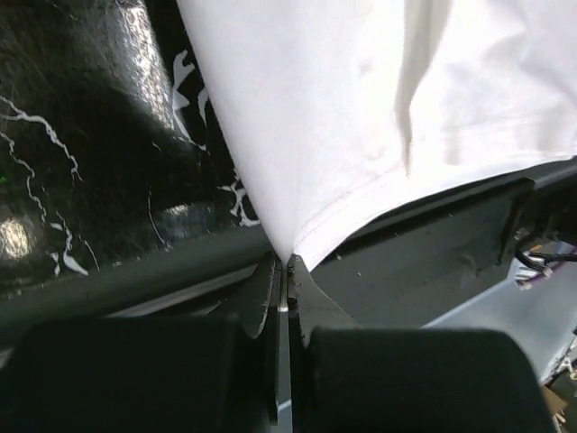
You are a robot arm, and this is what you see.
Q1. How far back from the lens is the spot at (334, 134)? Use mm. A rough figure will do.
A1. 172

Q2. Depth of the spot at (167, 156) from the viewer? Use mm. A rough figure will do.
A2. 149

Q3. ok so the spot at (226, 15) and the spot at (503, 255), which one is further away from the camera in this shot
A3. spot at (503, 255)

